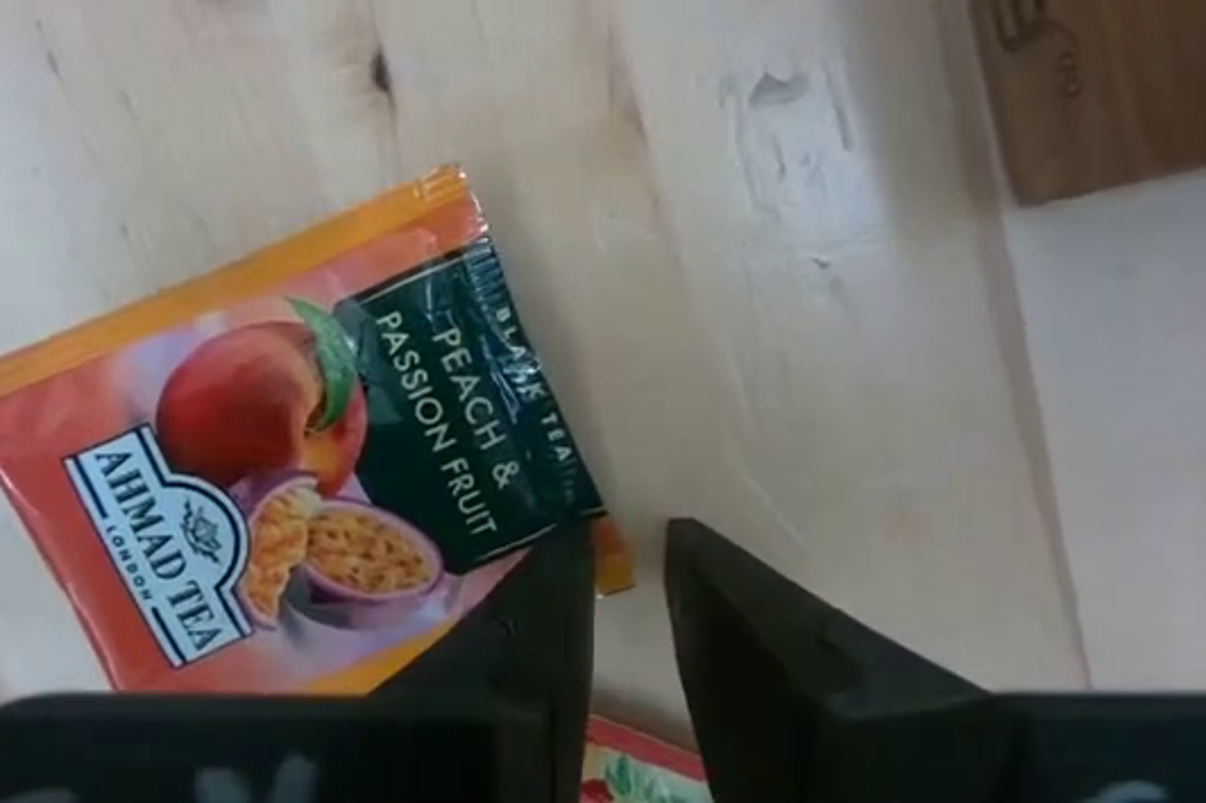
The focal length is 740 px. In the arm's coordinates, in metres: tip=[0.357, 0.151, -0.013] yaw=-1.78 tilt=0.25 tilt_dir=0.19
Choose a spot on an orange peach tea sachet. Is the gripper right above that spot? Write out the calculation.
Orange peach tea sachet: at (286, 491)
Spot straight below the gripper: (631, 538)
Error right in the picture ≈ -0.046 m
Error up in the picture ≈ 0.010 m
Picture right, in the arm's axes = (cos(yaw), sin(yaw)) = (cos(-1.78), sin(-1.78)) = (-0.208, -0.978)
Picture up, in the arm's axes = (-sin(yaw), cos(yaw)) = (0.978, -0.208)
Move = error right × picture right + error up × picture up = -0.046 × (-0.208, -0.978) + 0.010 × (0.978, -0.208) = (0.019, 0.043) m
Target = tip + move = (0.357, 0.151) + (0.019, 0.043) = (0.376, 0.194) m
Length of the move = √(0.019² + 0.043²) = 0.047 m
Lined up (within 0.02 m)? 0.047 ≥ 0.02, so no
